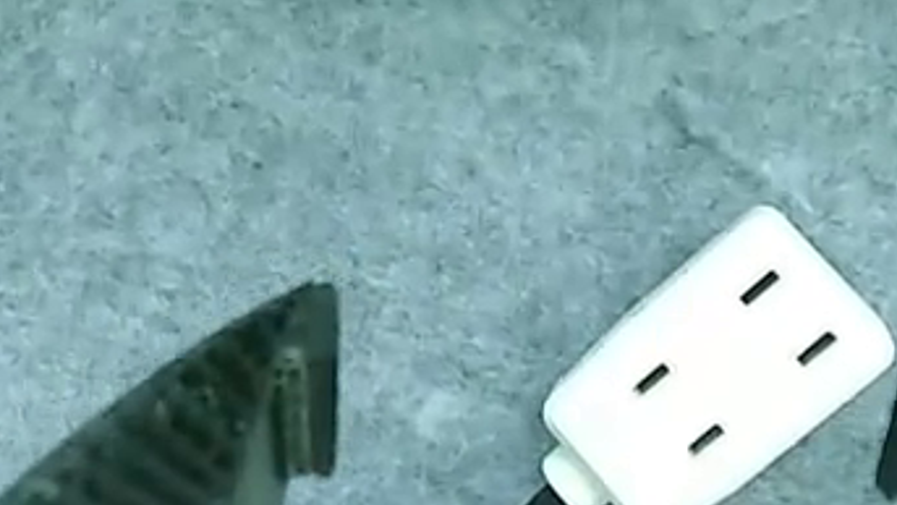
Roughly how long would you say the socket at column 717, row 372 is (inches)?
approximately 2.3 inches
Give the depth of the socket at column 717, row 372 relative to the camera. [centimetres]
approximately 18.3 centimetres
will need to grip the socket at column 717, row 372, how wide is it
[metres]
approximately 0.031 metres
